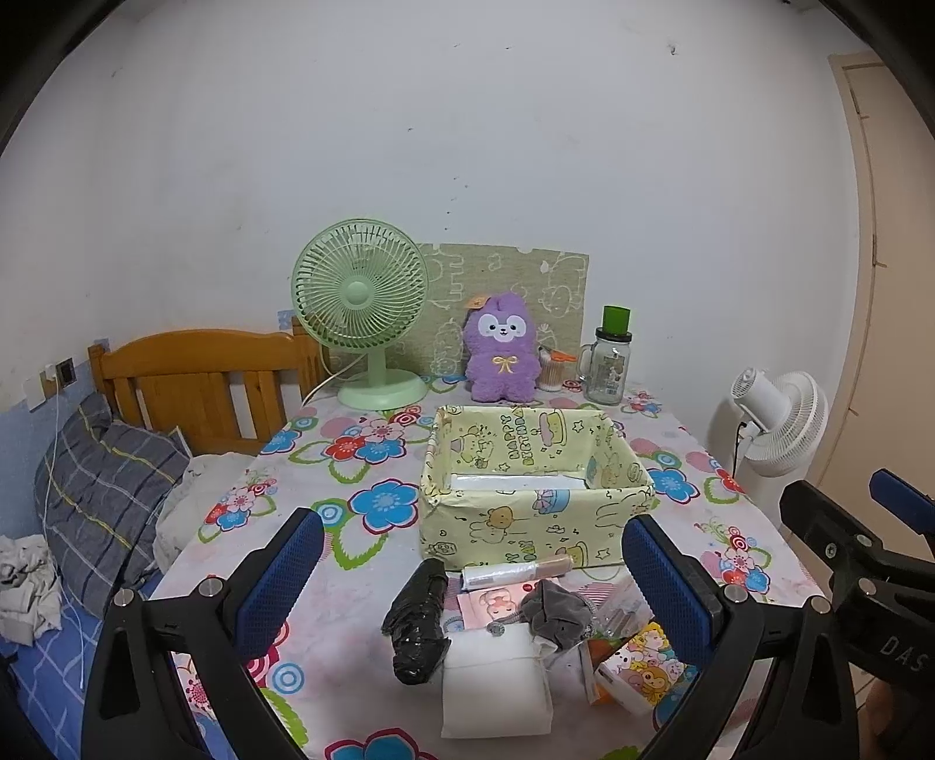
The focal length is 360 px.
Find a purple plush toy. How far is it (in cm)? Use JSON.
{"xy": [504, 368], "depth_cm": 64.3}
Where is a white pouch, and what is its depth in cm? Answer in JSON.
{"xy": [495, 687], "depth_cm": 18.3}
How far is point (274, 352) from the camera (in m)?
0.72
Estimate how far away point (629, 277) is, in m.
0.70
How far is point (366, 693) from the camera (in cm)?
18.9
